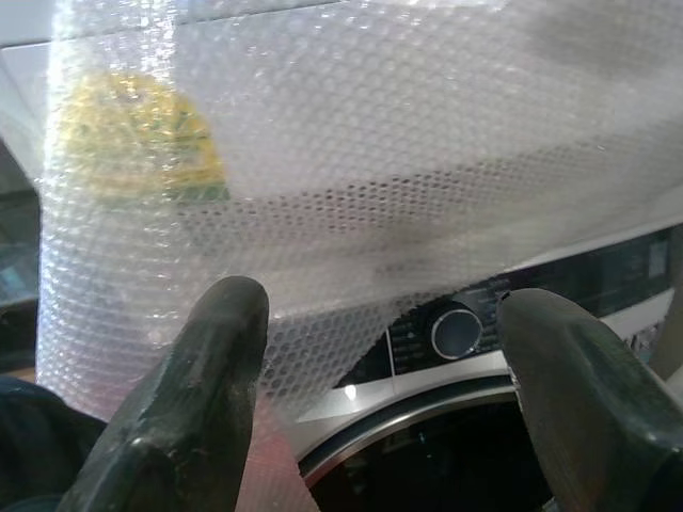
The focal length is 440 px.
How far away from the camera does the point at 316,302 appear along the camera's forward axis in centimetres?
32.6

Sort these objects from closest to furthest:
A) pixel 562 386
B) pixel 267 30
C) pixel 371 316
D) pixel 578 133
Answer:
1. pixel 562 386
2. pixel 267 30
3. pixel 578 133
4. pixel 371 316

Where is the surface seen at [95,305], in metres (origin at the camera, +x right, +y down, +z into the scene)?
(-0.137, 0.026, 0.237)

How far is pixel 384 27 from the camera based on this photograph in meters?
0.219

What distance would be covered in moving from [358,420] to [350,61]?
0.336 meters

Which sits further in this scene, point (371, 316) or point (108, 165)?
point (371, 316)

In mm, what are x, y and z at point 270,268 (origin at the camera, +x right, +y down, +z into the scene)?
(-50, 6, 295)

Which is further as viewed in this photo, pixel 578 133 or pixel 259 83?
pixel 578 133

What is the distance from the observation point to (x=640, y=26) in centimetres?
25.4

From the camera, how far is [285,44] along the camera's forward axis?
0.702 feet

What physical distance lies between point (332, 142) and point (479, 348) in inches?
10.64

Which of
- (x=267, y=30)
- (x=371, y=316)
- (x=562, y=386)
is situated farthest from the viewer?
(x=371, y=316)

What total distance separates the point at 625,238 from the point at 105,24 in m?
0.461

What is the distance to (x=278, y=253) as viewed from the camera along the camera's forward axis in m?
0.292

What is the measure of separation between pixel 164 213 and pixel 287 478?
251 millimetres

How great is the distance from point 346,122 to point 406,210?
83 mm

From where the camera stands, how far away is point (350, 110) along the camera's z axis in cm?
24.2

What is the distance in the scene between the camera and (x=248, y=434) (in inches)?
3.07

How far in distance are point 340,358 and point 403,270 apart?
3.75 inches

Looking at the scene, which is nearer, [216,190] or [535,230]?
[216,190]

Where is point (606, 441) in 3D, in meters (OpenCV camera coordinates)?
(0.038, 0.027, 0.063)

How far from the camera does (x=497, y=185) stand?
302mm

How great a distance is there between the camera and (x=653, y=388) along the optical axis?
0.062m
